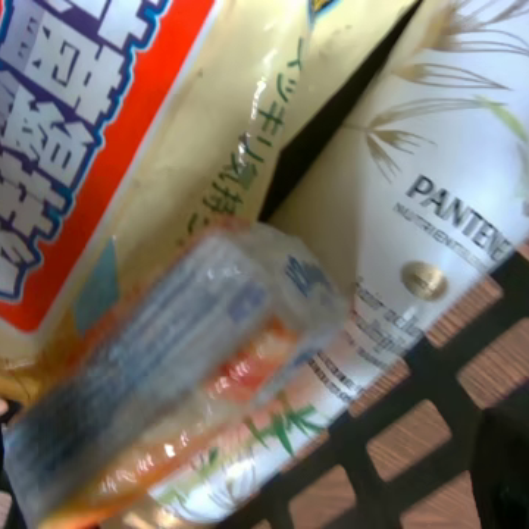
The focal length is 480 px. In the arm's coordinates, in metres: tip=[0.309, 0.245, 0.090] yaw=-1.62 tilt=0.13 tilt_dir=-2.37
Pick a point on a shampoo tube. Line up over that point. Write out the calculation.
Shampoo tube: at (525, 87)
Spot straight below the gripper: (223, 434)
Gap right in the image ≈ 0.070 m
Gap up in the image ≈ 0.059 m
Image right, in the arm's axes = (cos(yaw), sin(yaw)) = (cos(-1.62), sin(-1.62)) = (-0.049, -0.999)
Image up, in the arm's axes = (-sin(yaw), cos(yaw)) = (0.999, -0.049)
Move = gap right × image right + gap up × image up = 0.070 × (-0.049, -0.999) + 0.059 × (0.999, -0.049) = (0.056, -0.073) m
Target = tip + move = (0.309, 0.245) + (0.056, -0.073) = (0.365, 0.172) m
Distance to move = √(0.056² + (-0.073)²) = 0.092 m
Lined up already (within 0.02 m)? 0.092 ≥ 0.02, so no
